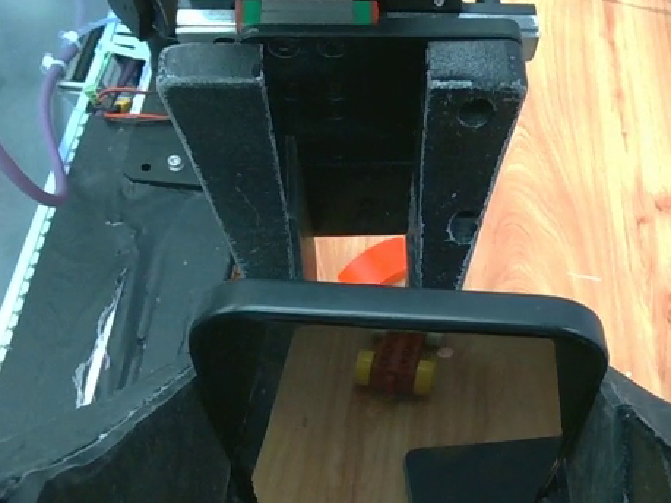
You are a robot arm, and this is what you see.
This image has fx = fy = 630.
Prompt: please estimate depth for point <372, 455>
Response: 13.6 cm.

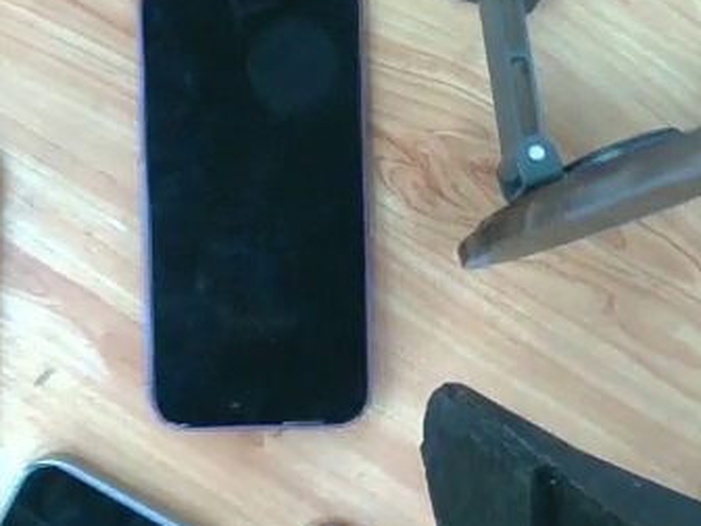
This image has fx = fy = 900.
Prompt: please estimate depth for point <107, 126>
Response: 28.7 cm.

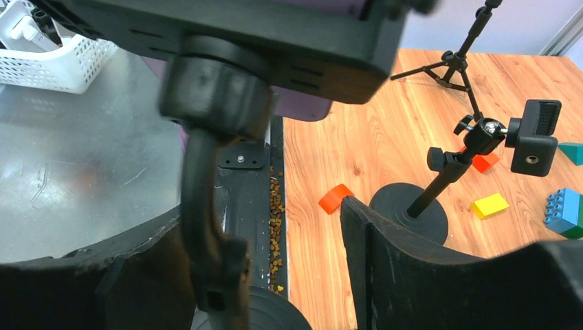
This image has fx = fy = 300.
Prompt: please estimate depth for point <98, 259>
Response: 6.6 cm.

